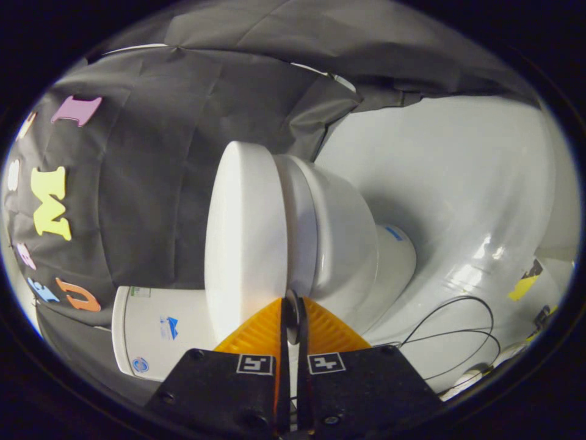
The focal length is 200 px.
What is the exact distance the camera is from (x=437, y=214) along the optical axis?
41.2cm

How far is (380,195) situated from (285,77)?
0.725 metres

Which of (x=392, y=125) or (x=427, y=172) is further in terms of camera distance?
(x=392, y=125)

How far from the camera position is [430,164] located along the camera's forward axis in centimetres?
44.1

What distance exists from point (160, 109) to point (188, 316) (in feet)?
2.965

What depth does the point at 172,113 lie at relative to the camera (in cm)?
60.3

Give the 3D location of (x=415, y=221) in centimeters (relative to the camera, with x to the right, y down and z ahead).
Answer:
(34.3, 0.4, 47.0)

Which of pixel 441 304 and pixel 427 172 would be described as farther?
pixel 427 172

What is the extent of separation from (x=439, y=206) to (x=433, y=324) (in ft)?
1.142

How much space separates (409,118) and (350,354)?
74.8cm

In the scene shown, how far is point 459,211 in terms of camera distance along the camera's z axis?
1.156ft

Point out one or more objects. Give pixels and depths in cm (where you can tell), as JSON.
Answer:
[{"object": "tank", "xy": [158, 329], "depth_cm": 32.1}, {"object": "seat", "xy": [300, 213]}, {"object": "glossy white floor", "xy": [445, 183], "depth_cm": 39.6}, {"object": "bowl", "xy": [345, 245]}, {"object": "black cloth wall", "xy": [152, 183], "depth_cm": 70.3}]

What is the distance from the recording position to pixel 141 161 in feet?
2.054

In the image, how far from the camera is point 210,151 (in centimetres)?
80.7

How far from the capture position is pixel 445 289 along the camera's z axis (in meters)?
0.336

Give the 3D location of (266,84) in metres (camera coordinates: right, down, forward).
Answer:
(-0.118, -0.703, 0.668)

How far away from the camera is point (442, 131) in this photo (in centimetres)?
39.0

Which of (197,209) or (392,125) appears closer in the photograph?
(392,125)
